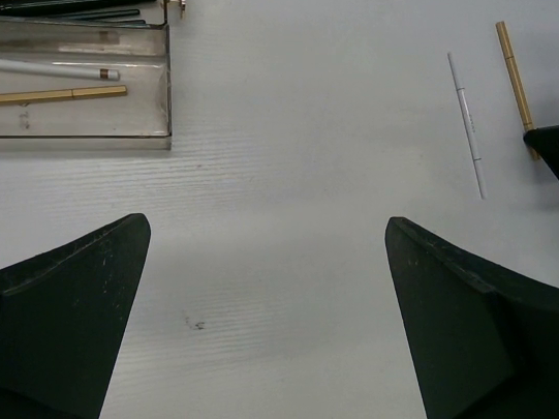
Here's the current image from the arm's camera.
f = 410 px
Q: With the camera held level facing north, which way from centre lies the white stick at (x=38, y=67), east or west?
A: West.
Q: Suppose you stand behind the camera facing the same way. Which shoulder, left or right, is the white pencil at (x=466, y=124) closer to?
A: Right.
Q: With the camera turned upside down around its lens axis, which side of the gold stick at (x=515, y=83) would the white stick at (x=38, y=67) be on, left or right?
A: Right.
